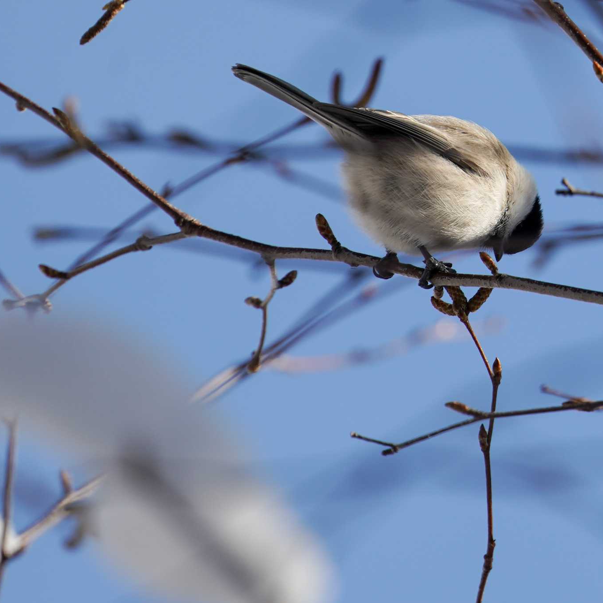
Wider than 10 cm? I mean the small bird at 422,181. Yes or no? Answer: no
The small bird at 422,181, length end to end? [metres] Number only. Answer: 0.115
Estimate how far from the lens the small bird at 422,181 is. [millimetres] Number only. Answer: 379
